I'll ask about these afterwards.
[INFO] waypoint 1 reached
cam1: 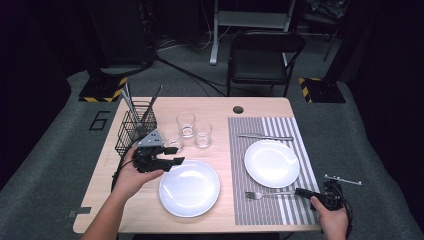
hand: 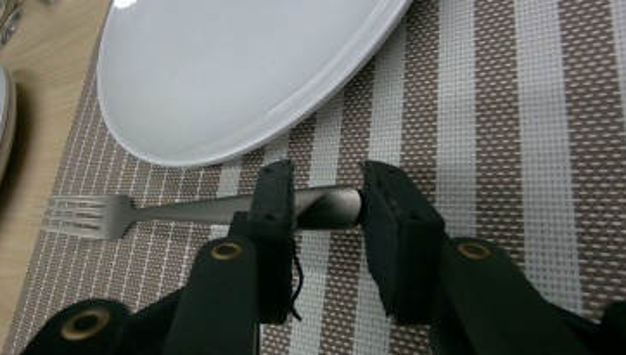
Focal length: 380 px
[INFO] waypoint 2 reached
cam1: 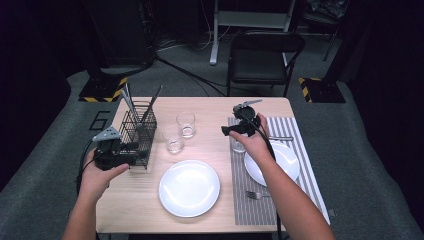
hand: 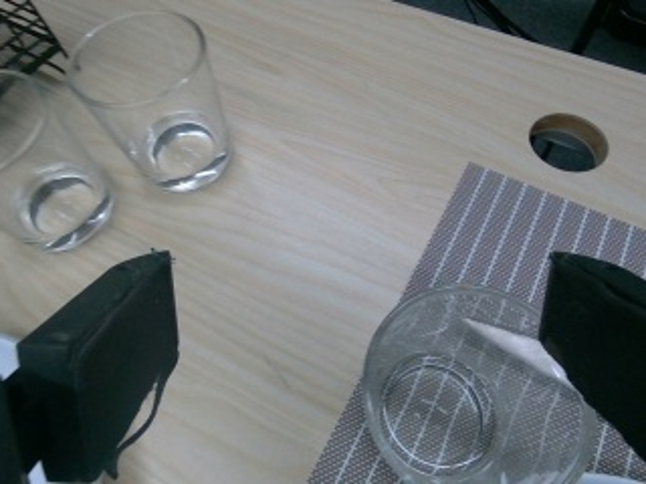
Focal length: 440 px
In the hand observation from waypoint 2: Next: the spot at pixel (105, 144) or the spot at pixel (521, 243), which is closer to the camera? spot at pixel (521, 243)
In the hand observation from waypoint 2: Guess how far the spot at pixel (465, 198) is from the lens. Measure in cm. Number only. 27.5
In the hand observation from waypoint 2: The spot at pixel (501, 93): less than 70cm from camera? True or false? True
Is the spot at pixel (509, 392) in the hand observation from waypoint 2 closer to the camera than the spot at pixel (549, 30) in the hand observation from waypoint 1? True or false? False
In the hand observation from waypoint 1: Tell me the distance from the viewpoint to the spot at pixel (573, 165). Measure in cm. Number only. 10.1
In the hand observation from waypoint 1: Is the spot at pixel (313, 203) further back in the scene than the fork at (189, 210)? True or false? False
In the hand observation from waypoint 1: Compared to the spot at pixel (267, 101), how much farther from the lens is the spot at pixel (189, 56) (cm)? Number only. 4.3
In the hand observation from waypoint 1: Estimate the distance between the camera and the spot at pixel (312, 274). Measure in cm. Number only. 12.9
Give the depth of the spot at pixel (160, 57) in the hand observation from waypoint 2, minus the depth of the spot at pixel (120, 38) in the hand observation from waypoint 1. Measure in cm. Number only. 4.5
